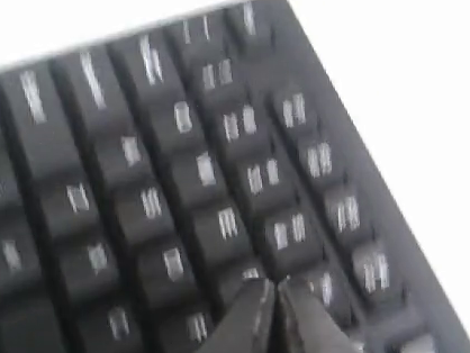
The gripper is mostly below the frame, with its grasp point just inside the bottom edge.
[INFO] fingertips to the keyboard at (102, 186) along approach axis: 57 mm
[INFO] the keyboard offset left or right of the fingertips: left by 51 mm
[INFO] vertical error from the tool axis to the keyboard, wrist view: up by 17 mm
